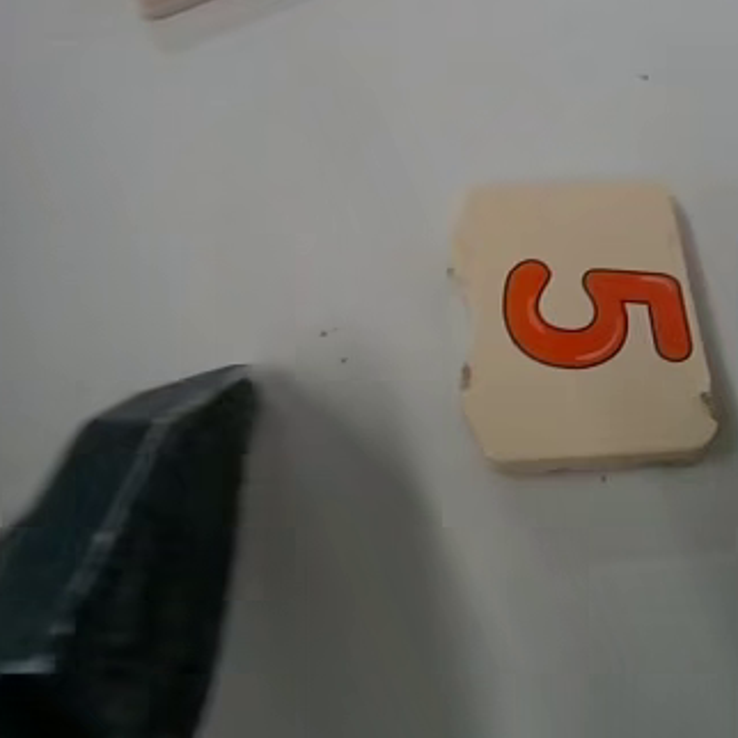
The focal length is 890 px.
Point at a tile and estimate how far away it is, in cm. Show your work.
Pixel: (587, 377)
Opposite edges: (474, 333), (695, 315)
Apparent span = sqrt((695 - 474)^2 + (333 - 315)^2) = 222 px
Actual span ≈ 2.6 cm
Depth = focal length * actual span / apparent span = 890 * 2.6 / 222 = 10.4 cm
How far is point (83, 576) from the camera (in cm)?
6.4
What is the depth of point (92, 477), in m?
0.07
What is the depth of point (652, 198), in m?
0.11
